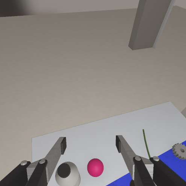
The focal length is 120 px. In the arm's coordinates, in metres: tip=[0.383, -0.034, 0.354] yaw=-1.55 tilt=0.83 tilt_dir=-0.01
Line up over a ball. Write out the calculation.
Ball: pixel (95, 167)
Where the gripper would land if it went straight down: (90, 179)
Gap right in the image ≈ 0.017 m
Gap up in the image ≈ 0.025 m
Image right, in the arm's axes = (cos(yaw), sin(yaw)) = (cos(-1.55), sin(-1.55)) = (0.021, -1.000)
Image up, in the arm's axes = (-sin(yaw), cos(yaw)) = (1.000, 0.021)
Move = gap right × image right + gap up × image up = 0.017 × (0.021, -1.000) + 0.025 × (1.000, 0.021) = (0.025, -0.016) m
New position = tip + move = (0.383, -0.034) + (0.025, -0.016) = (0.408, -0.050) m
Distance to move = √(0.025² + (-0.016)²) = 0.030 m
Lined up before the move (within 0.02 m)? 0.030 ≥ 0.02, so no
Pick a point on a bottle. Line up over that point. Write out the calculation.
Bottle: pixel (67, 177)
Where the gripper would land if it went straight down: (90, 179)
Gap right in the image ≈ -0.055 m
Gap up in the image ≈ -0.013 m
Image right, in the arm's axes = (cos(yaw), sin(yaw)) = (cos(-1.55), sin(-1.55)) = (0.021, -1.000)
Image up, in the arm's axes = (-sin(yaw), cos(yaw)) = (1.000, 0.021)
Move = gap right × image right + gap up × image up = -0.055 × (0.021, -1.000) + (-0.013) × (1.000, 0.021) = (-0.014, 0.055) m
New position = tip + move = (0.383, -0.034) + (-0.014, 0.055) = (0.369, 0.021) m
Distance to move = √((-0.014)² + 0.055²) = 0.057 m
Lined up before the move (within 0.02 m)? 0.057 ≥ 0.02, so no
